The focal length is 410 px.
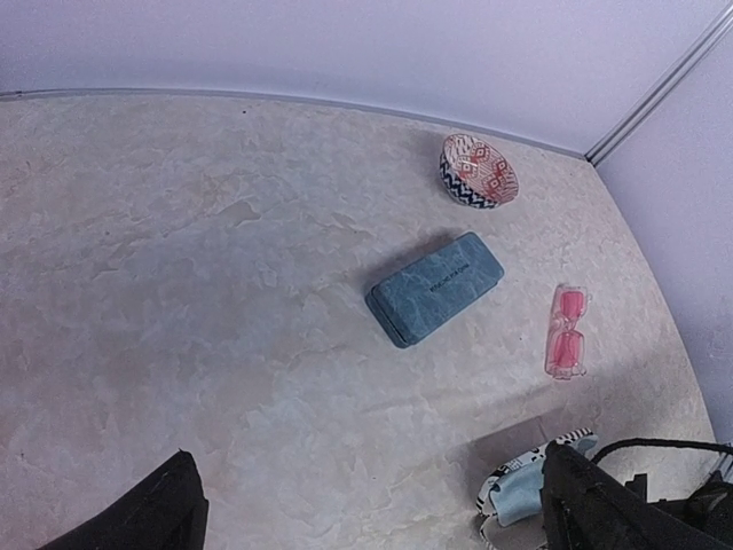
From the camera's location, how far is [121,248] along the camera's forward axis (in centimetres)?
32.3

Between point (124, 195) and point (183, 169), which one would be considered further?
point (183, 169)

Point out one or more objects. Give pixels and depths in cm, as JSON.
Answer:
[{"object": "blue-teal hard case", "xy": [435, 287], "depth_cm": 39.5}, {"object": "slim pink sunglasses", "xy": [567, 332], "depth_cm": 46.6}, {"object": "black-and-white pouch", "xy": [525, 490], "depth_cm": 32.2}, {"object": "small patterned bowl", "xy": [478, 170], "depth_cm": 55.0}]

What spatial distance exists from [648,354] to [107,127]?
33.12 inches

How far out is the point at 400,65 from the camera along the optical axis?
53.7 cm

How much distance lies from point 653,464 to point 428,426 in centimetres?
39.2

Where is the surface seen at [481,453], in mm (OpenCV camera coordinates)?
(111, 173, 359)

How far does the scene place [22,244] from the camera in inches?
11.02

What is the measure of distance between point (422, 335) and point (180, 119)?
14.43 inches

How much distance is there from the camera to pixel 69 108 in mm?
363

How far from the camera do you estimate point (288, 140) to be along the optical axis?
1.535 feet

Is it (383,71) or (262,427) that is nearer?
(262,427)

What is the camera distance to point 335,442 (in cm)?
31.6

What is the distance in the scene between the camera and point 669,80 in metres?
0.634

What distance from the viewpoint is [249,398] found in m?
0.308

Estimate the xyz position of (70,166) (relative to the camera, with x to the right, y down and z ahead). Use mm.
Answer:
(-313, -115, 336)

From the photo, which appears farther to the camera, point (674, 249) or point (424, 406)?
point (674, 249)

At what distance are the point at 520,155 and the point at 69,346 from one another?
28.39 inches
